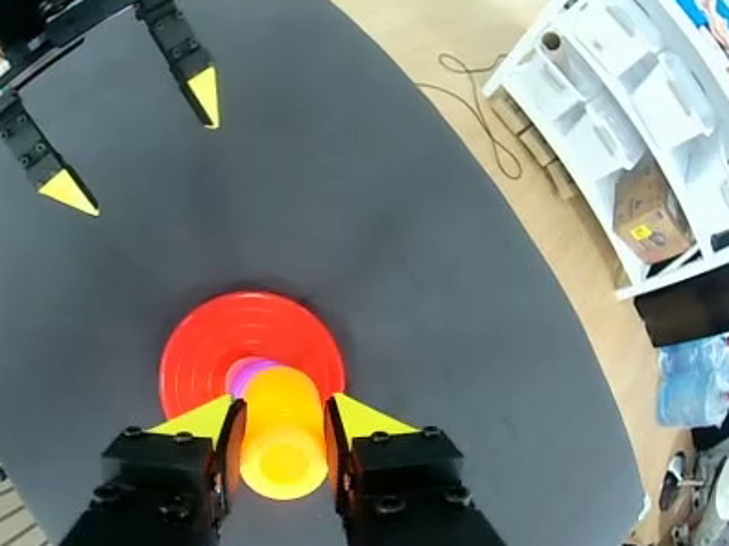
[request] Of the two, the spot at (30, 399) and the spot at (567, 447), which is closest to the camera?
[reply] The spot at (30, 399)
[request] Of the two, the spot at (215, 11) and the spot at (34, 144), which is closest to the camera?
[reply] The spot at (34, 144)
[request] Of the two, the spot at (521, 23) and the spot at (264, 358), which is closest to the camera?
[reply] The spot at (264, 358)
